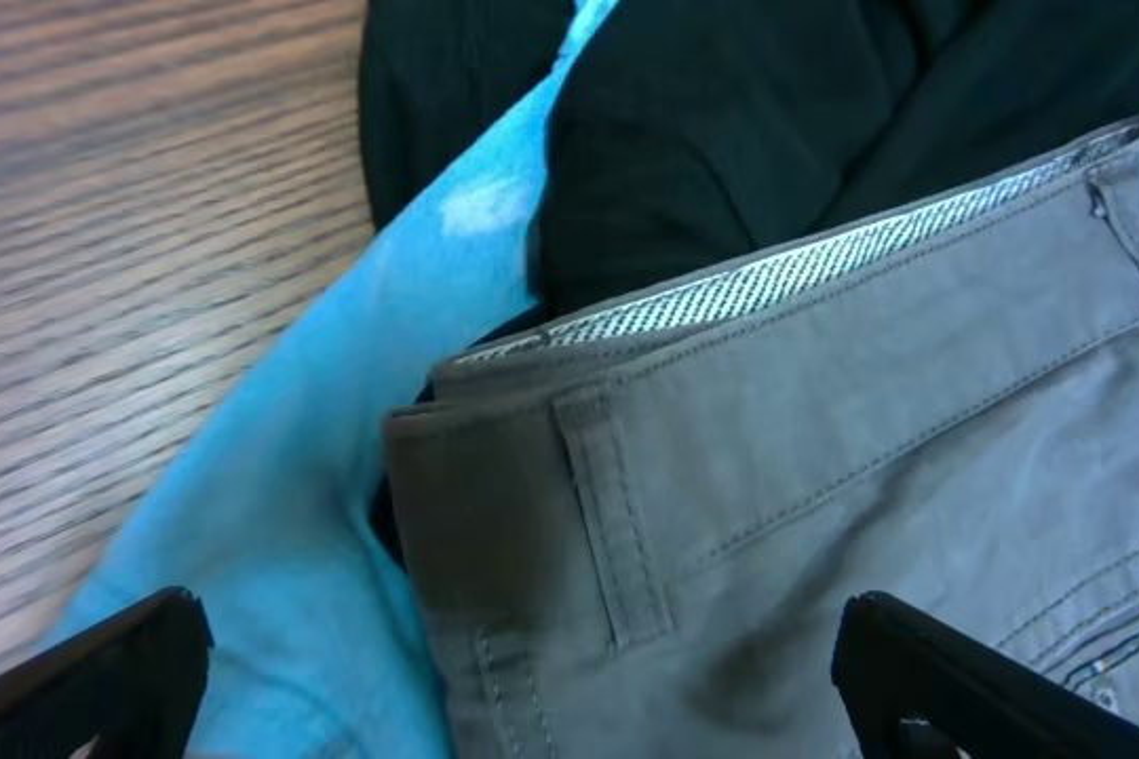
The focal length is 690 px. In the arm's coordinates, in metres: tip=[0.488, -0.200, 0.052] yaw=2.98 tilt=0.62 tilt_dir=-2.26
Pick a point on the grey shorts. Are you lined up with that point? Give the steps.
Grey shorts: pixel (1034, 536)
Where the gripper would land if it went straight down: (468, 588)
Error right in the image ~ 0.125 m
Error up in the image ~ 0.005 m
Image right, in the arm's axes = (cos(yaw), sin(yaw)) = (cos(2.98), sin(2.98)) = (-0.987, 0.161)
Image up, in the arm's axes = (-sin(yaw), cos(yaw)) = (-0.161, -0.987)
Move = error right * image right + error up * image up = 0.125 * (-0.987, 0.161) + 0.005 * (-0.161, -0.987) = (-0.124, 0.015) m
Target = tip + move = (0.488, -0.200) + (-0.124, 0.015) = (0.364, -0.185) m
Distance to move = sqrt((-0.124)**2 + 0.015**2) = 0.125 m
Lined up (within 0.02 m)? 0.125 >= 0.02, so no
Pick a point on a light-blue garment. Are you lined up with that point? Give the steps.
Light-blue garment: pixel (309, 401)
Where the gripper would land if it went straight down: (468, 588)
Error right in the image ~ -0.028 m
Error up in the image ~ 0.033 m
Image right, in the arm's axes = (cos(yaw), sin(yaw)) = (cos(2.98), sin(2.98)) = (-0.987, 0.161)
Image up, in the arm's axes = (-sin(yaw), cos(yaw)) = (-0.161, -0.987)
Move = error right * image right + error up * image up = -0.028 * (-0.987, 0.161) + 0.033 * (-0.161, -0.987) = (0.022, -0.037) m
Target = tip + move = (0.488, -0.200) + (0.022, -0.037) = (0.510, -0.237) m
Distance to move = sqrt(0.022**2 + (-0.037)**2) = 0.043 m
Lined up (within 0.02 m)? 0.043 >= 0.02, so no
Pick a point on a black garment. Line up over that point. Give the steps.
Black garment: pixel (699, 106)
Where the gripper would land if it went straight down: (468, 588)
Error right in the image ~ 0.051 m
Error up in the image ~ 0.098 m
Image right, in the arm's axes = (cos(yaw), sin(yaw)) = (cos(2.98), sin(2.98)) = (-0.987, 0.161)
Image up, in the arm's axes = (-sin(yaw), cos(yaw)) = (-0.161, -0.987)
Move = error right * image right + error up * image up = 0.051 * (-0.987, 0.161) + 0.098 * (-0.161, -0.987) = (-0.066, -0.089) m
Target = tip + move = (0.488, -0.200) + (-0.066, -0.089) = (0.422, -0.289) m
Distance to move = sqrt((-0.066)**2 + (-0.089)**2) = 0.111 m
Already lined up (within 0.02 m)? 0.111 >= 0.02, so no
